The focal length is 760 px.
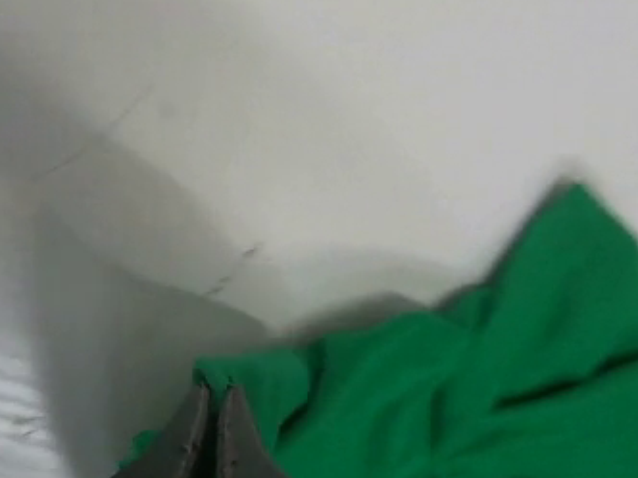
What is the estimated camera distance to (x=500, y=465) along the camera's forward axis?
29.0cm

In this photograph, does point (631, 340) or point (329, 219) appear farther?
point (631, 340)

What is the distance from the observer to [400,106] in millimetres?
217

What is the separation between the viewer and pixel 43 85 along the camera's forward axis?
0.529ft

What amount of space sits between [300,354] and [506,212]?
8.5cm

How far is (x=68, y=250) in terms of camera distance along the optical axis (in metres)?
0.177

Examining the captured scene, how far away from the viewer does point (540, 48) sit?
0.239 meters

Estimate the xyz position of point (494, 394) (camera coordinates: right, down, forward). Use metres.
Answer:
(0.062, 0.056, 0.273)

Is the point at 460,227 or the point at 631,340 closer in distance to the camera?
the point at 460,227

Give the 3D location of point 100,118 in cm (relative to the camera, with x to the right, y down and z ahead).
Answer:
(-5.0, -2.7, 17.1)

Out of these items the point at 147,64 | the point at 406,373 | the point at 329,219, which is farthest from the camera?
the point at 406,373

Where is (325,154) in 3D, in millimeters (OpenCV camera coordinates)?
(1, -22, 209)

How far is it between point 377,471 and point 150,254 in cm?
11.6

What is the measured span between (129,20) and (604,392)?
230 mm

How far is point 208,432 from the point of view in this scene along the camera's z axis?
115 millimetres

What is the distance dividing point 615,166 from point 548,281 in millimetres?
49

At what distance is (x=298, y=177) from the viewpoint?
0.207 m

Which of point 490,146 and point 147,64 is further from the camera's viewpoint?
point 490,146

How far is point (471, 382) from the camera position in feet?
0.863

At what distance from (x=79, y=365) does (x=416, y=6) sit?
0.423ft

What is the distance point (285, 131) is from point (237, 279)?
0.138 feet

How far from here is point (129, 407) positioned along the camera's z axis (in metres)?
0.203

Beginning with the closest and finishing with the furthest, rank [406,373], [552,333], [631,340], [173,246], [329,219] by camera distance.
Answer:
[173,246]
[329,219]
[406,373]
[552,333]
[631,340]
